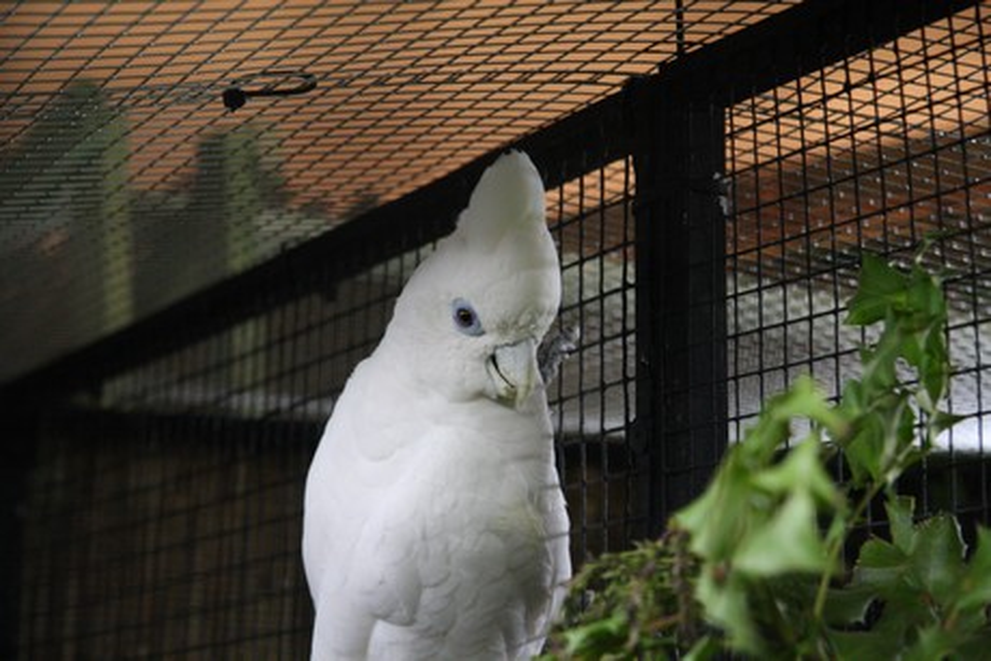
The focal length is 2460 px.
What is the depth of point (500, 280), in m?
1.484
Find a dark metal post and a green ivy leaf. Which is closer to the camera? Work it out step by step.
Dark metal post: pixel (681, 293), depth ≈ 153.8 cm
Green ivy leaf: pixel (785, 541), depth ≈ 102.6 cm
Depths: 102.6 < 153.8
Answer: green ivy leaf
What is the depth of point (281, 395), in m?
1.961
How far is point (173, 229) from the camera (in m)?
1.851
